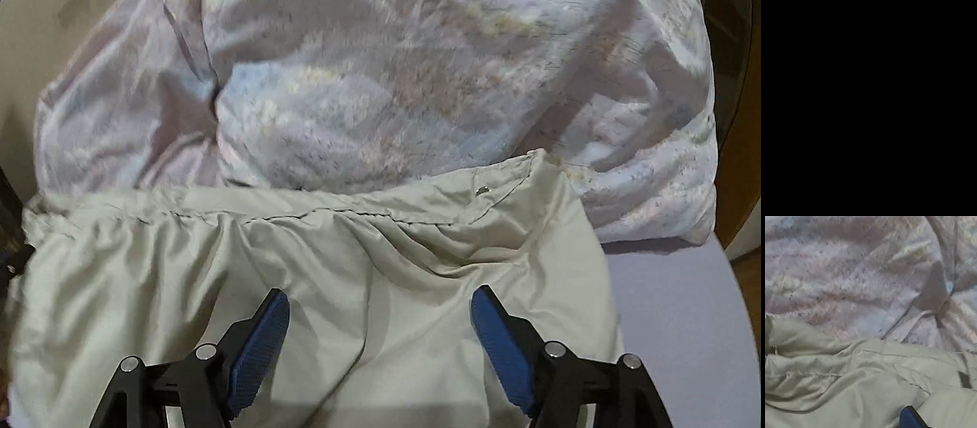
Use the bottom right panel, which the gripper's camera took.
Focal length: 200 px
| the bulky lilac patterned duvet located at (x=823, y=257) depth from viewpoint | 23.2 cm |
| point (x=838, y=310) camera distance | 24.6 cm |
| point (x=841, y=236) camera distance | 23.3 cm |
